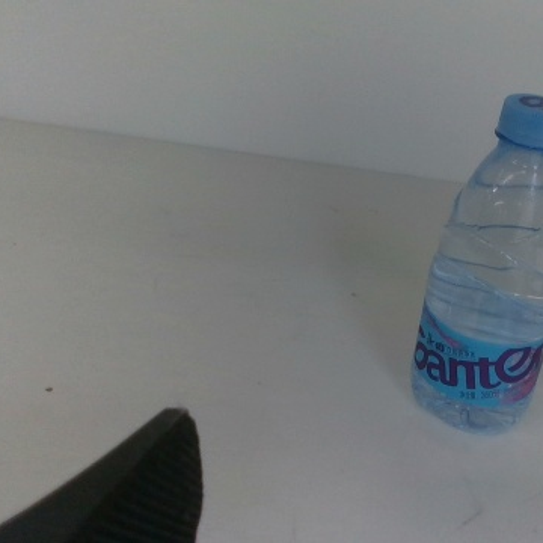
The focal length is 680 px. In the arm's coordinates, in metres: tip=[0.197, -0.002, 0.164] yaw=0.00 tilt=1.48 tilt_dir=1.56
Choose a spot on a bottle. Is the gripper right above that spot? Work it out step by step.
Bottle: pixel (500, 263)
Where the gripper would land: below the picture
Offset right in the picture ≈ 0.055 m
Offset up in the picture ≈ 0.179 m
Picture right, in the arm's axes = (cos(yaw), sin(yaw)) = (cos(0.00), sin(0.00)) = (1.000, 0.000)
Picture up, in the arm's axes = (-sin(yaw), cos(yaw)) = (0.000, 1.000)
Move = offset right × picture right + offset up × picture up = 0.055 × (1.000, 0.000) + 0.179 × (0.000, 1.000) = (0.055, 0.179) m
New position = tip + move = (0.197, -0.002) + (0.055, 0.179) = (0.252, 0.177) m
Length of the move = √(0.055² + 0.179²) = 0.187 m
Lined up (within 0.02 m)? 0.187 ≥ 0.02, so no
